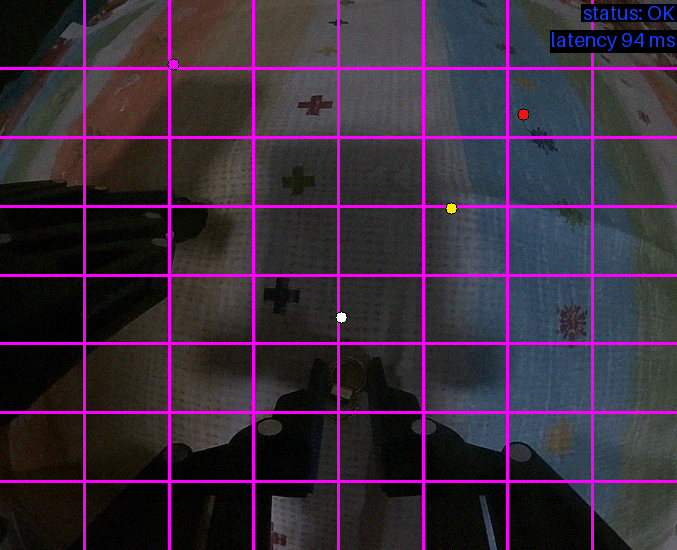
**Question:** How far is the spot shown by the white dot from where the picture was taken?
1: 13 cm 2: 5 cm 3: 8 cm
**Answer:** 1

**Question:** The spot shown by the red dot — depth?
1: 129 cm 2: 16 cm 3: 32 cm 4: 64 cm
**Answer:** 2

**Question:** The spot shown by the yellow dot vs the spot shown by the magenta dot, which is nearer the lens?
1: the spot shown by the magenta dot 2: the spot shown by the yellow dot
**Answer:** 2

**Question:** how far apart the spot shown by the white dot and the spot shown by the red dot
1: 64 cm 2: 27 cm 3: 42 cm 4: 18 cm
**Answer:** 4

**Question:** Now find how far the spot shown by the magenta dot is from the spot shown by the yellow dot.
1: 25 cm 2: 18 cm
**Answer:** 1

